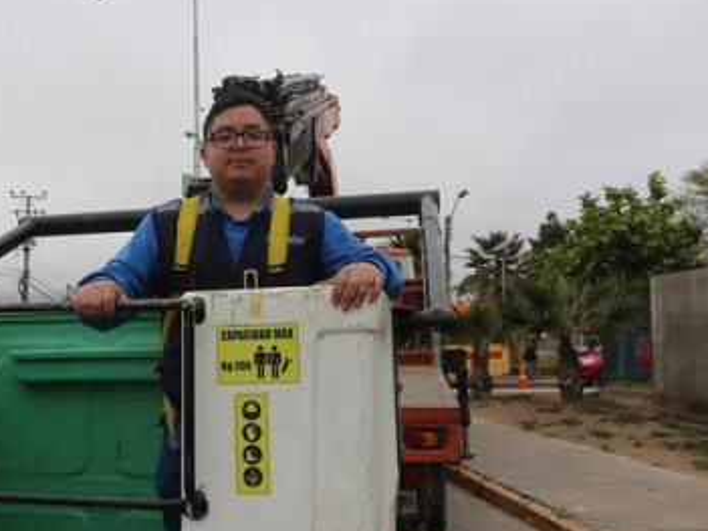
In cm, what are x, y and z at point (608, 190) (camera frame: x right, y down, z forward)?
(756, -220, 2593)

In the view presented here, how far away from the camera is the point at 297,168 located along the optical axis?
540 cm

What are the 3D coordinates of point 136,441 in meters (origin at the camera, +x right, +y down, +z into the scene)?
(-0.59, 0.48, 2.13)

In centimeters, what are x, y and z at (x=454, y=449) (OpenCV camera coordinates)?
(54, 101, 448)

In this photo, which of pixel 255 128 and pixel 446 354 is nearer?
pixel 255 128

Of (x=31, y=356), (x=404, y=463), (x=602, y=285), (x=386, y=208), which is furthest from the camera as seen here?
(x=602, y=285)

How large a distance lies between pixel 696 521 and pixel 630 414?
7887mm

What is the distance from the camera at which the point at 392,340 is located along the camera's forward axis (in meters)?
2.09

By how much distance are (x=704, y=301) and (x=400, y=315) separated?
12.7m

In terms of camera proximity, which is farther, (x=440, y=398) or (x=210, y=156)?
(x=440, y=398)

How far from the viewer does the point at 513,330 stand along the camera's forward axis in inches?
612

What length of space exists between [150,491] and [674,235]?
24.7 m

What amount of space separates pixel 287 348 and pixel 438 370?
16.2 ft

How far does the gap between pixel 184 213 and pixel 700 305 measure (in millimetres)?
13105

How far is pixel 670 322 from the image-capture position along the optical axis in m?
14.7

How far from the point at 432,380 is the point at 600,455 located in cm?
476

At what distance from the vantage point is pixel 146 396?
2.14 m

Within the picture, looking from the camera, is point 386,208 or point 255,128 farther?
point 386,208

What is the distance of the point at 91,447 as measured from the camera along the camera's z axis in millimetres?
2128

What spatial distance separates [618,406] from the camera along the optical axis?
15225mm

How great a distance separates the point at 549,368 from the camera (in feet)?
116

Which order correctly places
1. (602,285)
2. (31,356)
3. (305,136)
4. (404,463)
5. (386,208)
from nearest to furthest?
(31,356) < (386,208) < (404,463) < (305,136) < (602,285)

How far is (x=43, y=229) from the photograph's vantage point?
2.80 metres
